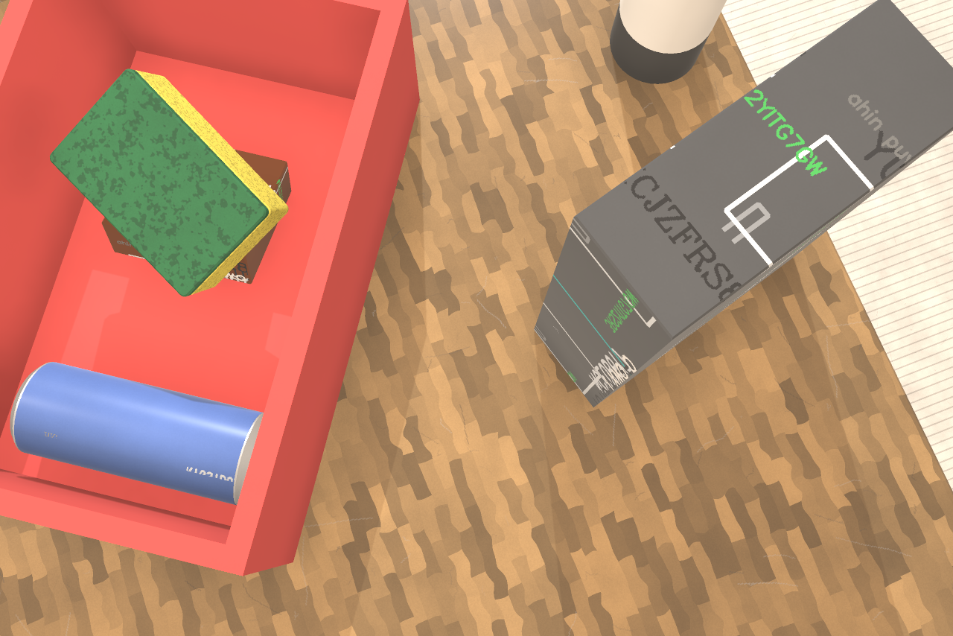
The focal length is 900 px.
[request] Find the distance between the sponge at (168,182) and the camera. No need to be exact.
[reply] 465 millimetres
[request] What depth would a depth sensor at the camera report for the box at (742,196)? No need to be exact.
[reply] 345 millimetres
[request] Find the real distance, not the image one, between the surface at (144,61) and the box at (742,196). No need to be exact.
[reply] 418 millimetres
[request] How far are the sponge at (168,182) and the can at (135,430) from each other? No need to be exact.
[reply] 134 millimetres
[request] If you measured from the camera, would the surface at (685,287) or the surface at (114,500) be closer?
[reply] The surface at (685,287)
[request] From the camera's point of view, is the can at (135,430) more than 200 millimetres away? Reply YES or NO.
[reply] YES
